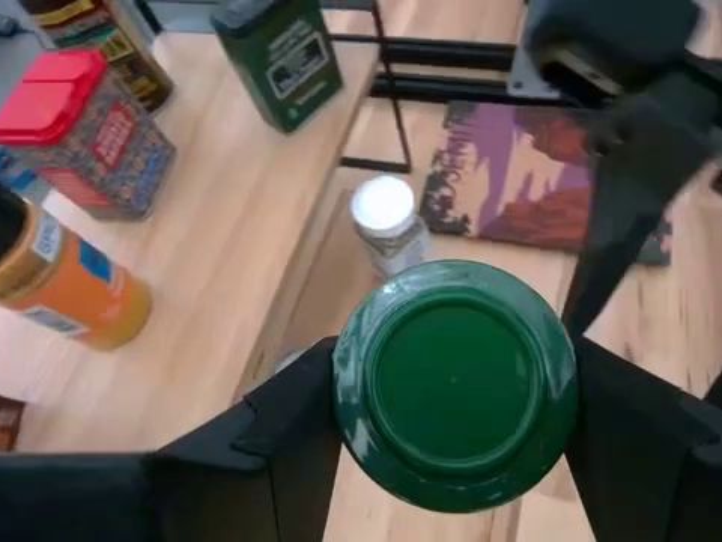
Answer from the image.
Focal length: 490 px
Q1. Please tell me whether pixel 682,118 or pixel 312,366 is farther from the camera.
A1. pixel 682,118

Q2. The green jar located at 455,383 — depth? Round it.
A2. 0.08 metres

Q3. Now determine: pixel 316,395 or pixel 72,204, which is farther from the camera?
A3. pixel 72,204

